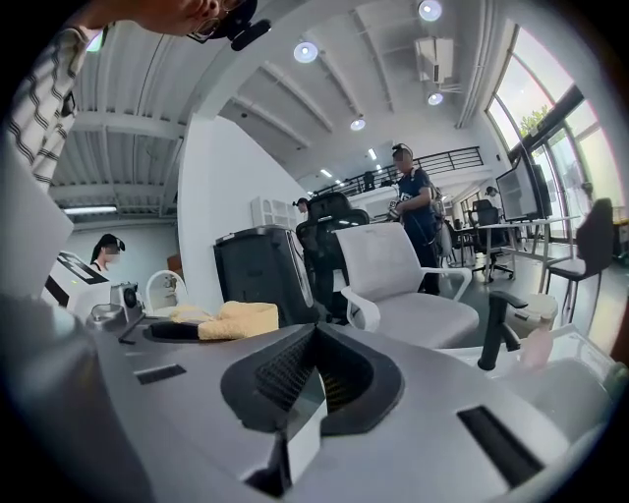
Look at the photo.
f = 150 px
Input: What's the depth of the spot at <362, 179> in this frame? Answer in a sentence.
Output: Its depth is about 19 feet.
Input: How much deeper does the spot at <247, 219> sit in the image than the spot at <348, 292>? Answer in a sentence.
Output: My estimate is 6 feet.
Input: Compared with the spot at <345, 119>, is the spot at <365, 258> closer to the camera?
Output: Yes
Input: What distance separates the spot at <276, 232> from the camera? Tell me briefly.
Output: Depth: 4 feet.
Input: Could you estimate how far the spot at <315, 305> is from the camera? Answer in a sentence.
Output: It's about 5 feet away.
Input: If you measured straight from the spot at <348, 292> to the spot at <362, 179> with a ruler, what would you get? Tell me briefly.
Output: approx 21 feet
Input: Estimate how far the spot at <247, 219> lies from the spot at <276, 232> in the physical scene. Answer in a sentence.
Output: I'd say 5 feet.
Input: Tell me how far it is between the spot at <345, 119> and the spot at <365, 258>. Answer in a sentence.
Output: It's about 23 feet.
